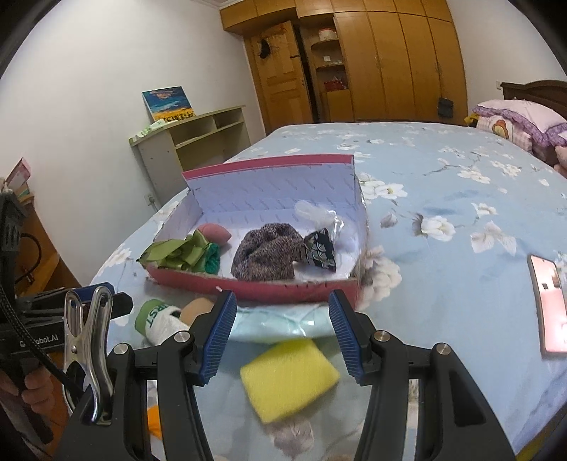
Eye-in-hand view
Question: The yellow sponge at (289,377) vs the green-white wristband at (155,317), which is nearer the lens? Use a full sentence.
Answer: Between the green-white wristband at (155,317) and the yellow sponge at (289,377), the nearer to the camera turns out to be the yellow sponge.

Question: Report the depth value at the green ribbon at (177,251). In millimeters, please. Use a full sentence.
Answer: The camera is separated from the green ribbon at (177,251) by 250 mm.

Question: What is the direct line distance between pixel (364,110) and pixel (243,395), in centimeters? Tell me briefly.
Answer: The 3D distance between pixel (364,110) and pixel (243,395) comes to 290.2 cm.

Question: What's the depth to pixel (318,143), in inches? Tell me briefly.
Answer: Pixel (318,143) lies at roughly 29.3 in from the camera.

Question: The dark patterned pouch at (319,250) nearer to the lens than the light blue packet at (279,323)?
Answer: Nope.

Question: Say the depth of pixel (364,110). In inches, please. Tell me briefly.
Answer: The depth of pixel (364,110) is 88.6 in.

